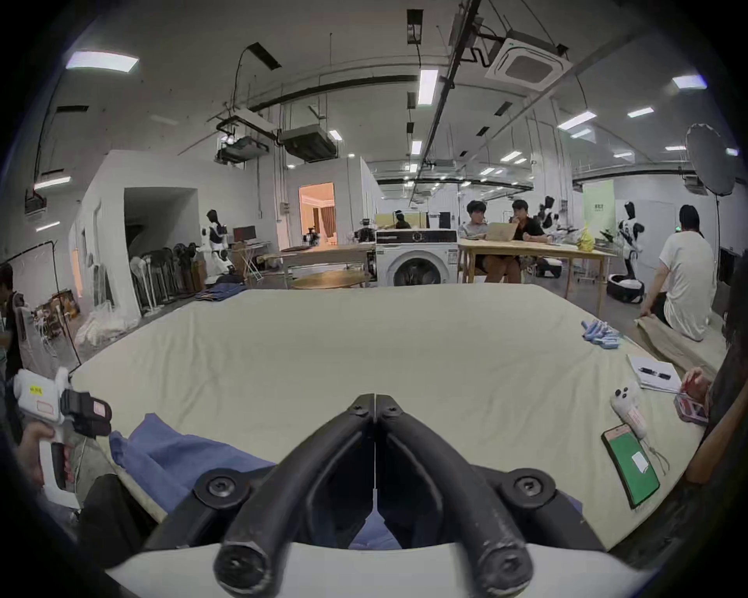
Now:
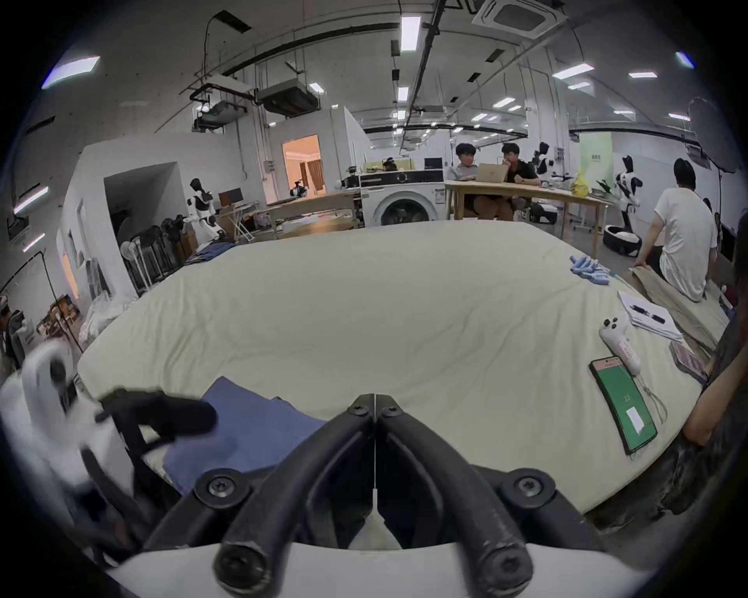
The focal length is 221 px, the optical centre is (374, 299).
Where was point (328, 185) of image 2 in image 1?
[340, 234]
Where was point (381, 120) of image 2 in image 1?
[394, 172]
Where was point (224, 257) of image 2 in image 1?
[235, 299]
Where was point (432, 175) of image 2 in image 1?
[446, 235]
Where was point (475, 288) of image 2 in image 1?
[496, 364]
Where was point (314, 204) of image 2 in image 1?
[328, 254]
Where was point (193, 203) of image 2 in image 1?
[207, 233]
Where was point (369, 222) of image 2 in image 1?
[383, 279]
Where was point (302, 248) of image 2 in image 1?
[318, 304]
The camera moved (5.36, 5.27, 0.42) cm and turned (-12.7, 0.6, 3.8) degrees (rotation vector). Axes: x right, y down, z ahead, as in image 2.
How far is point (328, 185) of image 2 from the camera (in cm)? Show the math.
Same point in image 1: (340, 234)
Lens distortion: too large to triangulate
Estimated depth ≈ 569.9 cm
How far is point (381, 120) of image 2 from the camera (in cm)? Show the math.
Same point in image 1: (394, 172)
Lens distortion: too large to triangulate
Estimated depth ≈ 591.5 cm
